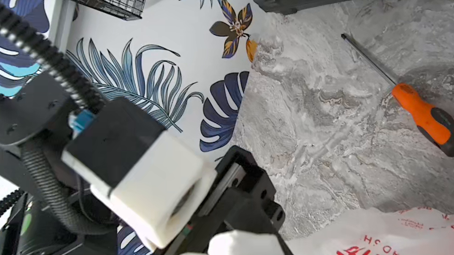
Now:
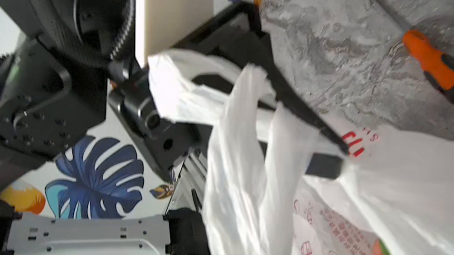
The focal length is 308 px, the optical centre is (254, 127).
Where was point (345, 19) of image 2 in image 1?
[335, 71]
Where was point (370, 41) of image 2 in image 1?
[362, 92]
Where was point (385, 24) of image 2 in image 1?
[374, 76]
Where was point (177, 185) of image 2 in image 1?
hidden
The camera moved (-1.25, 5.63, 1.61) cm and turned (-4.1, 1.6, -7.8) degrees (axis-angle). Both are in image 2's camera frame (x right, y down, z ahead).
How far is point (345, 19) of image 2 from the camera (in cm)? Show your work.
In image 1: (335, 71)
Lens distortion: small, but non-square pixels can throw off triangulation
Estimated depth ≈ 49.1 cm
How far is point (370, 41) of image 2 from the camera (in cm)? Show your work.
In image 1: (362, 92)
Lens distortion: small, but non-square pixels can throw off triangulation
Estimated depth ≈ 44.5 cm
